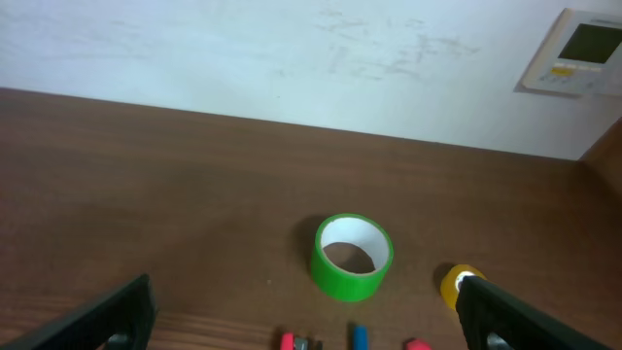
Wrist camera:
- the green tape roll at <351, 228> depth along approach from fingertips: 26.1cm
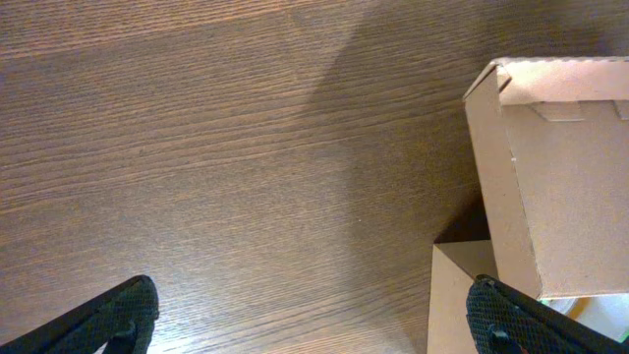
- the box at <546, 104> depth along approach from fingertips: 15.5cm
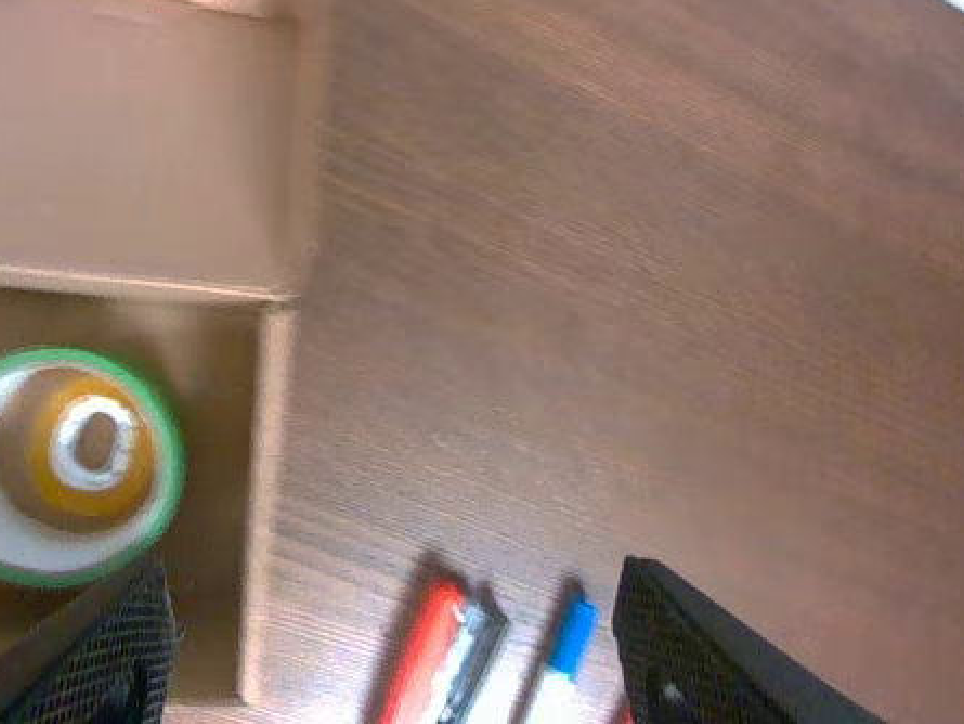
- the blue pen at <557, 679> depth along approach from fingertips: 17.1cm
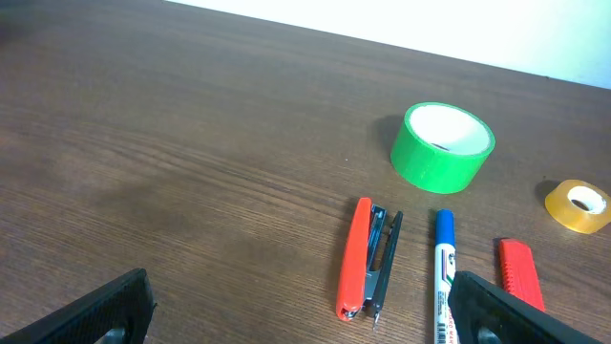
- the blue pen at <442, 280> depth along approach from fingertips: 10.5cm
